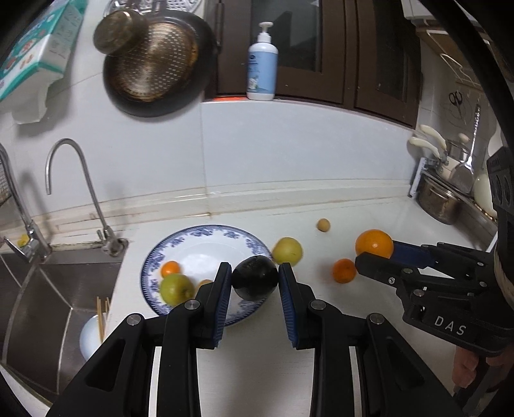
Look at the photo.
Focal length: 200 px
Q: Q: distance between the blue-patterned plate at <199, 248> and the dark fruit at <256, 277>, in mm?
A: 257 millimeters
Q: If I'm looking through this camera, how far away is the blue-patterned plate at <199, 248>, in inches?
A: 13.6 inches
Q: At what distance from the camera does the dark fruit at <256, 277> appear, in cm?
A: 10.9 centimeters
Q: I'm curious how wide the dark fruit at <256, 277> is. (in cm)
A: 2.8 centimeters
